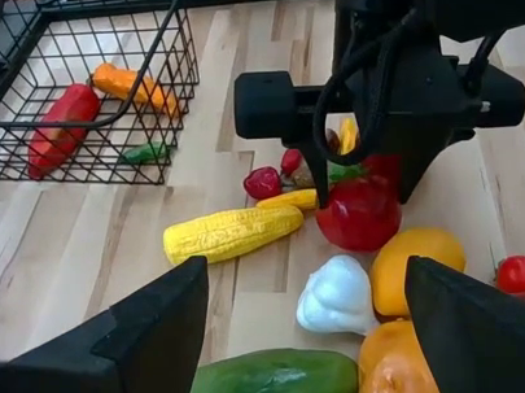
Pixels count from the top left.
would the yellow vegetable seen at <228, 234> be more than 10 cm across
No.
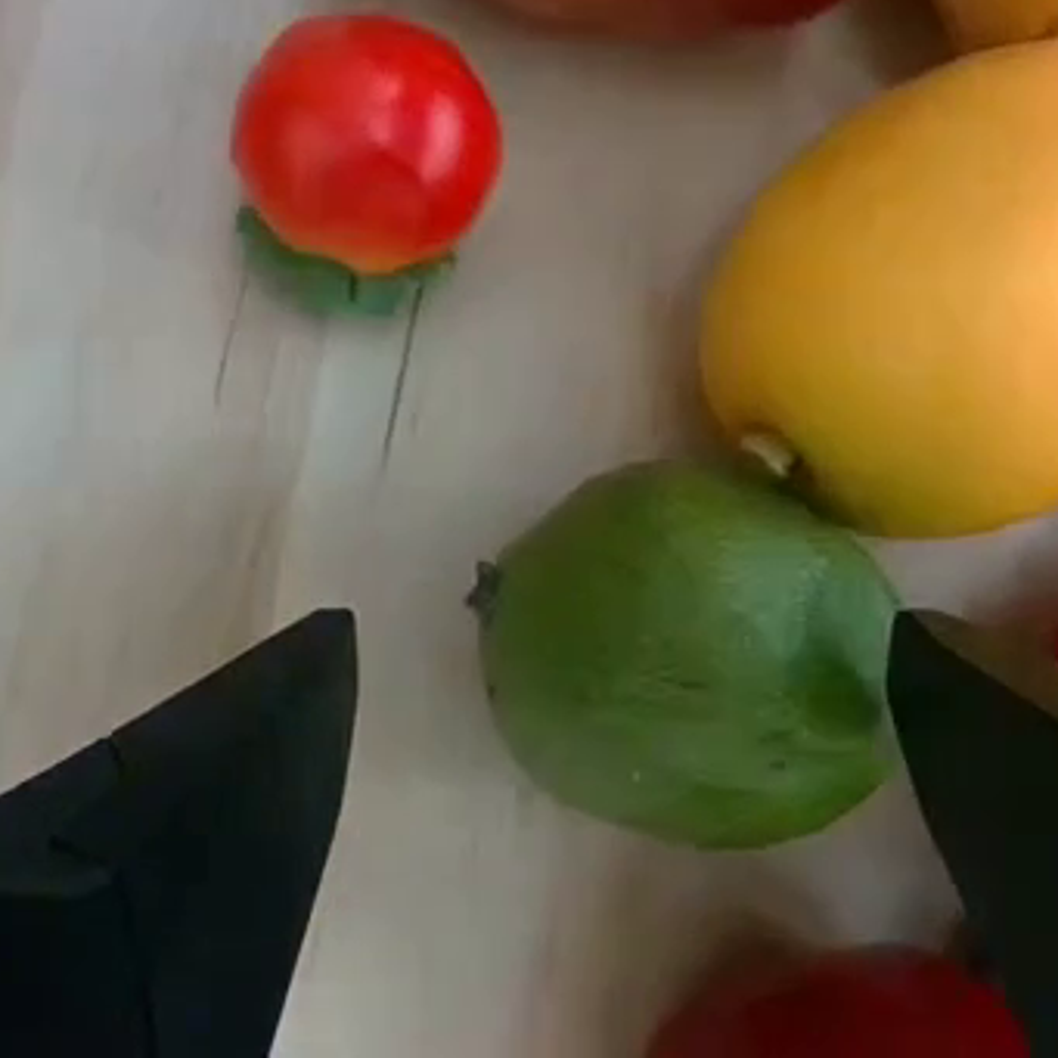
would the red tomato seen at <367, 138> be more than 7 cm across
No.
